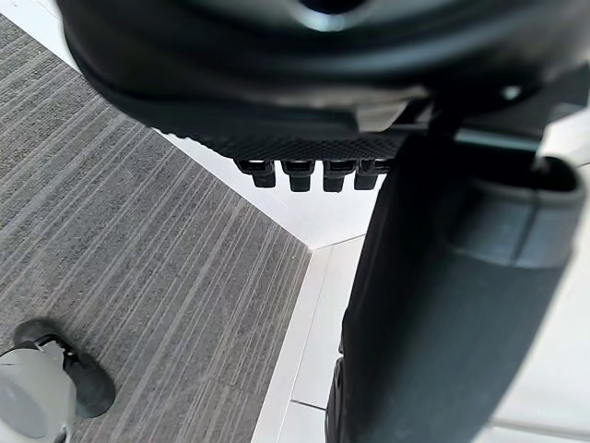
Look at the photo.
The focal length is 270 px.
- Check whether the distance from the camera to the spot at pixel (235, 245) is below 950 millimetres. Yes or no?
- yes
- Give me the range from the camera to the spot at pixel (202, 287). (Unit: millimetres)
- approx. 646 millimetres
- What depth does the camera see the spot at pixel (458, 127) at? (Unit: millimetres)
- approx. 51 millimetres
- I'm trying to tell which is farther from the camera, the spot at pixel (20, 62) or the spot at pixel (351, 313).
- the spot at pixel (20, 62)
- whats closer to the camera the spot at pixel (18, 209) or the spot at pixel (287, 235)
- the spot at pixel (18, 209)
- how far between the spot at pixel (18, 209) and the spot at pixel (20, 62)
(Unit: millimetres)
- approx. 301 millimetres
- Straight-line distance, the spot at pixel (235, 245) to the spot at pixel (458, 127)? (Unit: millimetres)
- approx. 710 millimetres
